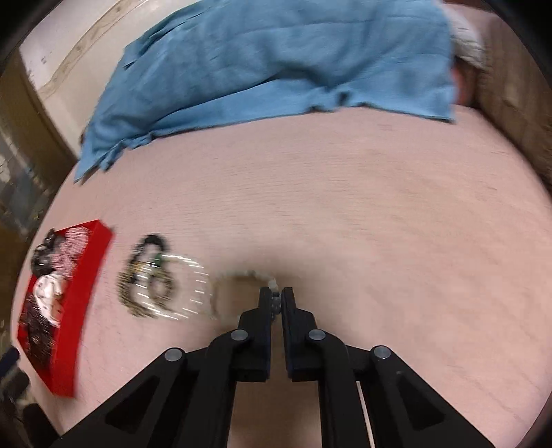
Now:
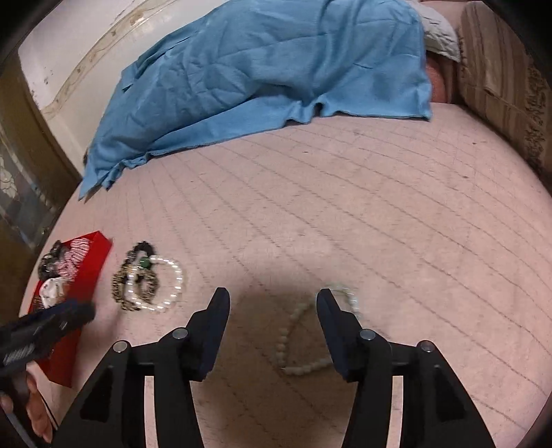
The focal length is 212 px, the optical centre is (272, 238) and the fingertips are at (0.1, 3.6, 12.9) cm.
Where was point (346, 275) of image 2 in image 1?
[377, 276]
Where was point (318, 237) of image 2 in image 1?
[351, 236]
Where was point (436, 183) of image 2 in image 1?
[461, 188]
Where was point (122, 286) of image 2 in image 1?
[130, 287]
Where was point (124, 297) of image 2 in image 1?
[133, 300]
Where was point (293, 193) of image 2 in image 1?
[322, 185]
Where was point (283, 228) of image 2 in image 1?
[316, 224]
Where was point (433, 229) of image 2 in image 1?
[459, 234]
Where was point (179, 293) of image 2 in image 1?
[201, 298]
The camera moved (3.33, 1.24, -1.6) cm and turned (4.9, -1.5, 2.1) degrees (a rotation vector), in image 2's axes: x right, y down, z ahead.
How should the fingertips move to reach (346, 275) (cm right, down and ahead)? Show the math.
In image 1: (377, 276)
Lens distortion: too large to triangulate
Depth ~ 14.9 cm
Right of the camera ~ 5.5 cm
Down from the camera ~ 2.8 cm
Offset = (right, down, depth) - fingertips = (5.5, 2.8, 14.9) - (0.1, 3.6, 12.9) = (5.4, -0.8, 2.0) cm
If I closed now, would that point be between the fingertips? no
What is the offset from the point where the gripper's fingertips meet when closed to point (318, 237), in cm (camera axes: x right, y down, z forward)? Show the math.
In image 1: (351, 236)
Lens distortion: too large to triangulate
Depth ~ 17.7 cm
Right of the camera = (x - centre x) * depth / focal length = (318 - 272) * 17.7 / 212 = 3.8 cm
Down from the camera = (y - centre y) * depth / focal length = (237 - 238) * 17.7 / 212 = -0.1 cm
Offset = (right, down, depth) - fingertips = (3.8, -0.1, 17.7) - (0.1, 3.6, 12.9) = (3.7, -3.7, 4.8) cm
If I closed now, would that point be between the fingertips? no
